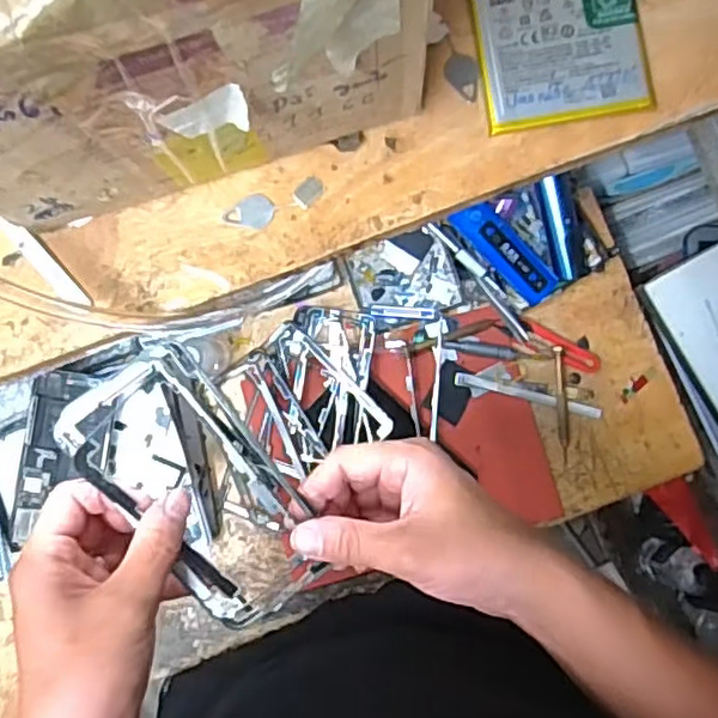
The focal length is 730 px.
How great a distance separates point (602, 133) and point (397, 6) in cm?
13.4

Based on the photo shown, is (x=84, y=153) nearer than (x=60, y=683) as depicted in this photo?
Yes

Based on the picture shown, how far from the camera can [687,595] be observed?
47.46 inches

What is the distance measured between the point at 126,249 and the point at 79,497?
0.505 feet

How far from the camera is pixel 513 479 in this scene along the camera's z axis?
682 millimetres

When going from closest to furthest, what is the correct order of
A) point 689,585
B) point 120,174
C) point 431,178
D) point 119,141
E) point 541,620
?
point 119,141
point 120,174
point 431,178
point 541,620
point 689,585

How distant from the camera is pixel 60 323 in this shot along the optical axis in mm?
299

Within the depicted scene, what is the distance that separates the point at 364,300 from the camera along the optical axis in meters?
0.690

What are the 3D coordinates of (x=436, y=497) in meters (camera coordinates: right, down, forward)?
(0.041, 0.073, 0.386)

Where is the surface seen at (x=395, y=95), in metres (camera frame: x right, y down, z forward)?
(0.013, -0.096, 0.261)

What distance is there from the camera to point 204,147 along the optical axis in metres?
0.260

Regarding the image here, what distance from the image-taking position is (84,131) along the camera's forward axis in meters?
0.217

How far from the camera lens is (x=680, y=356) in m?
0.680

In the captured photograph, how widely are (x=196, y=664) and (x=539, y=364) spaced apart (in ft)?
1.384

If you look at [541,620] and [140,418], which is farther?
[140,418]

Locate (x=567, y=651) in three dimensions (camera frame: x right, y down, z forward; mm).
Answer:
(108, 152, 384)

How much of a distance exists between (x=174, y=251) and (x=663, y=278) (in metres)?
0.526

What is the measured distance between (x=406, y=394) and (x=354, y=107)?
433 millimetres

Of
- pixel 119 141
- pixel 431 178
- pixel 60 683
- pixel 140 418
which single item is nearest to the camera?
pixel 119 141

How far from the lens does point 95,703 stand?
13.20 inches

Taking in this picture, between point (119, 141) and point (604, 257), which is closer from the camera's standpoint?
point (119, 141)

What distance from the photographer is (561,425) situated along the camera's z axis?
2.242 feet

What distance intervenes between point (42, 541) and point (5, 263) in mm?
144
